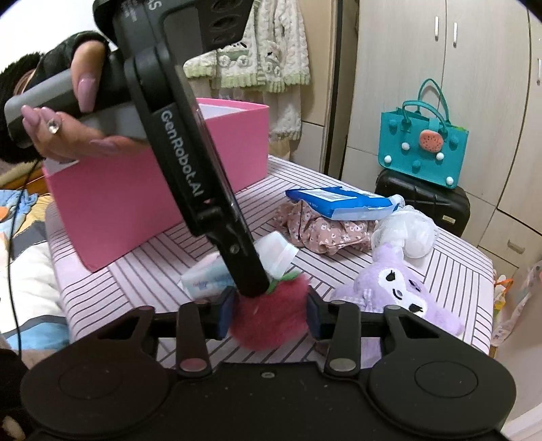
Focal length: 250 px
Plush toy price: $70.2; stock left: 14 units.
(1) Range to the red plush strawberry at <271, 319> in metres? Roughly is fine.
Solution: 0.13m.
(2) Which one's nearer, the teal bag at <423, 149> or the pink box at <142, 183>?
Solution: The pink box.
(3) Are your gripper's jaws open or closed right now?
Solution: My gripper's jaws are open.
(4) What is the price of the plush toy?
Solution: $70.2
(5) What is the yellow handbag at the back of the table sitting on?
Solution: The handbag is teal, not yellow; it's on a black case.
(6) What's the camera depth reading for the point at <142, 434> in metres? Roughly is fine.
Solution: 0.03m.
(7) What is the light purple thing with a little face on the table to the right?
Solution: It is a light purple plush toy.
